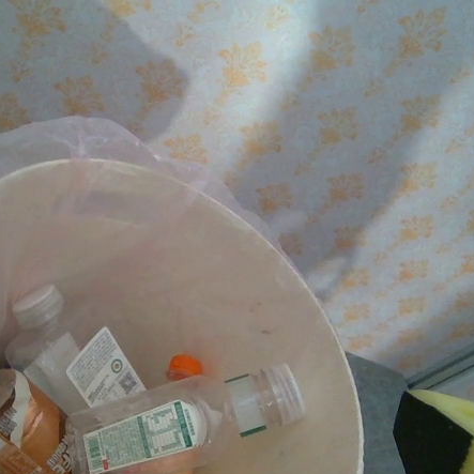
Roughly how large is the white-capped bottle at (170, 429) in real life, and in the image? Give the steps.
Physical size ≈ 16.0 cm
Opposite edges: (71, 460), (298, 389)
Apparent size = √((298 − 71)² + (460 − 389)²) = 238 px
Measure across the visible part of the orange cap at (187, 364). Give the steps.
Physical size ≈ 3.0 cm
Opposite edges: (168, 369), (200, 361)
Apparent size = √((200 − 168)² + (369 − 361)²) = 33 px
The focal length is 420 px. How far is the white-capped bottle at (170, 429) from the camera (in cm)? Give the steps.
Depth = focal length × physical size / apparent size = 420 × 16.0 / 238 = 28.2 cm
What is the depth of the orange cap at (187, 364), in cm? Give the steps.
Depth = focal length × physical size / apparent size = 420 × 3.0 / 33 = 38.2 cm
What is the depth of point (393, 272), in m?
0.682
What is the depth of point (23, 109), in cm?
49.7
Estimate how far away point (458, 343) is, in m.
0.819
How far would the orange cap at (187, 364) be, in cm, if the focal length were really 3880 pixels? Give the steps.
Depth = focal length × physical size / apparent size = 3880 × 3.0 / 33 = 352.7 cm
